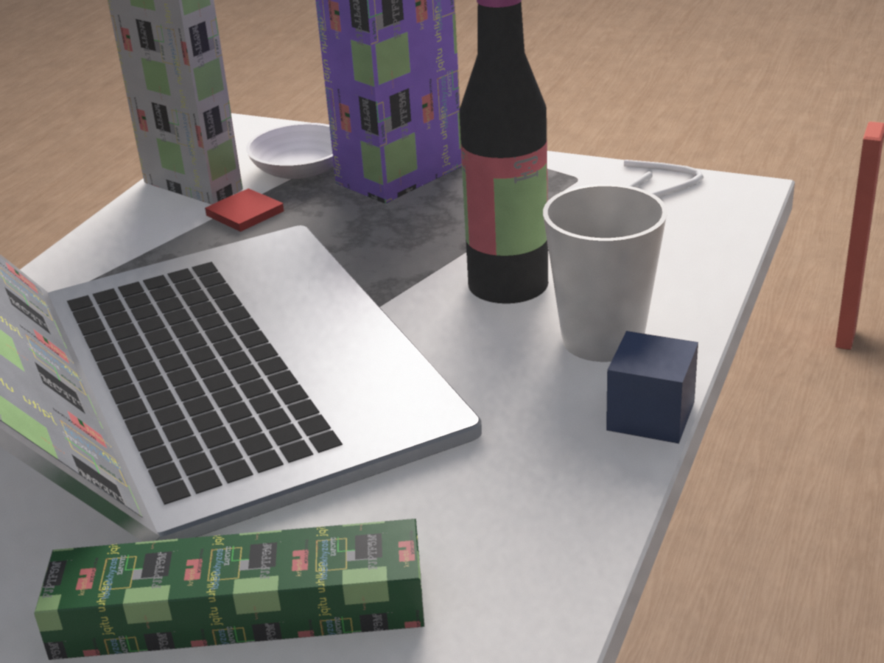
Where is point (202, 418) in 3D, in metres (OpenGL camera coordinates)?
(-0.150, -0.054, -0.789)

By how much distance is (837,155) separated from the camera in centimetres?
321.8

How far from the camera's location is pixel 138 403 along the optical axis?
2.646ft

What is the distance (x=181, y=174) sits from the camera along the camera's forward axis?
3.542 ft

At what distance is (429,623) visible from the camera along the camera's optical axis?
2.126ft

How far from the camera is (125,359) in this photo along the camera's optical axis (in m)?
0.85

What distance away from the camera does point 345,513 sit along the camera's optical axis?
2.379 feet

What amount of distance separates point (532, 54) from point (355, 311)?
125.78 inches

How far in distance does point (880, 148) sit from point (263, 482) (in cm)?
182.0

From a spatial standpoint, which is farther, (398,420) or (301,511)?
(398,420)

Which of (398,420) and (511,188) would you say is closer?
(398,420)

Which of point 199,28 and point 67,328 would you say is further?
point 199,28

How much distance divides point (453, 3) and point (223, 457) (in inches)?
18.23

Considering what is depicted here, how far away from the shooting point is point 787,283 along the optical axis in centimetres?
269.6

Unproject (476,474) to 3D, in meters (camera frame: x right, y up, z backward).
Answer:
(0.020, -0.085, -0.749)

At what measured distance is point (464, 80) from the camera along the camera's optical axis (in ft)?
12.45

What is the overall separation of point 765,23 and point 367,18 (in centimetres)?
338.2
